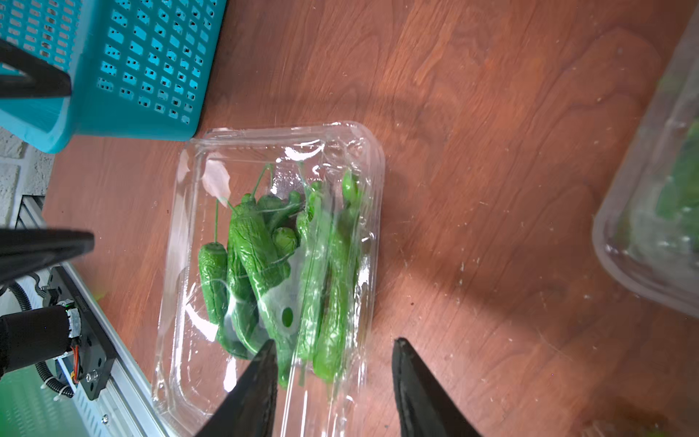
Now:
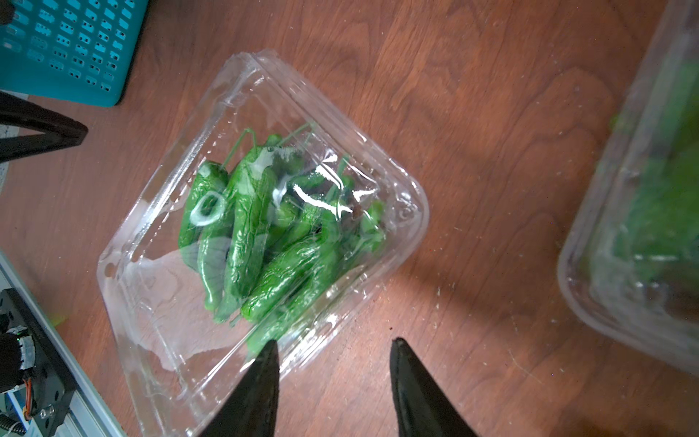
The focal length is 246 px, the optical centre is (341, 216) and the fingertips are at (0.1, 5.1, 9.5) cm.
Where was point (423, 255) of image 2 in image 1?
[447, 230]
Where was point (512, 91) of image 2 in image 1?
[546, 57]
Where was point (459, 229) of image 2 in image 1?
[485, 204]
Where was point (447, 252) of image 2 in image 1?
[471, 226]
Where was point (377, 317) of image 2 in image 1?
[398, 292]
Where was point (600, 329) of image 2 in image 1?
[643, 293]
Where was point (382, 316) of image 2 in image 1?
[403, 291]
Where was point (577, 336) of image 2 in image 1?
[612, 313]
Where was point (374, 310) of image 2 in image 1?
[395, 286]
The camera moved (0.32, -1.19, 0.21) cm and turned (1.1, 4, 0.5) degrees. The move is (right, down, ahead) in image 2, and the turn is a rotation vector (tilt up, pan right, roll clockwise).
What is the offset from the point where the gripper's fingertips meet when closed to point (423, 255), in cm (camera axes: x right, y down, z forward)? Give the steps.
Same point in image 1: (447, 230)
Lens distortion: small, but non-square pixels can throw off triangulation
Depth ≈ 15.0 cm
Right of the camera ≈ 5.1 cm
Down from the camera ≈ 2.2 cm
From the fingertips = (right, down, depth) − fingertips = (5.1, 2.2, 15.0) − (0.1, 5.1, 9.5) = (5.0, -2.9, 5.5) cm
Between the fingers? no
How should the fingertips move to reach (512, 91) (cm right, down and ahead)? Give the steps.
Same point in image 1: (546, 57)
Lens distortion: small, but non-square pixels can throw off triangulation
Depth ≈ 13.8 cm
Right of the camera ≈ 9.7 cm
Down from the camera ≈ -6.6 cm
From the fingertips = (right, down, depth) − fingertips = (9.7, -6.6, 13.8) − (0.1, 5.1, 9.5) = (9.6, -11.7, 4.3) cm
Between the fingers? no
